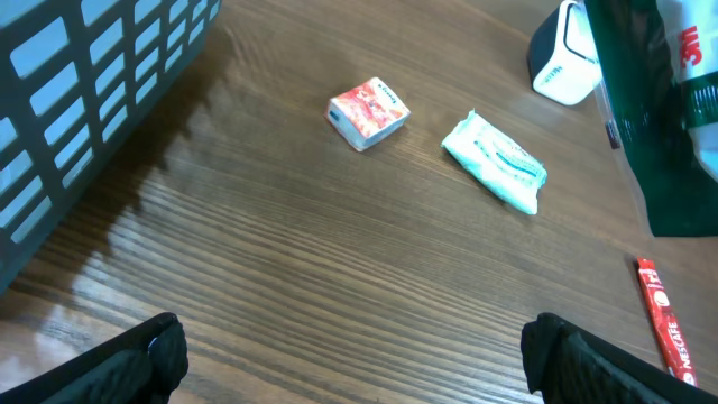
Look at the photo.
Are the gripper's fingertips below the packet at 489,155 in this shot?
Yep

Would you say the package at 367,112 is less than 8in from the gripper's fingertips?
Nope

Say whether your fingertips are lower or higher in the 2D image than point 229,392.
Higher

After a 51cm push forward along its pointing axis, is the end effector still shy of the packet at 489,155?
Nope

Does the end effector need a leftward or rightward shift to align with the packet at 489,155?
Right

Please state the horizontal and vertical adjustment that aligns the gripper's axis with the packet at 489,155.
5.4in to the right, then 2.1in down

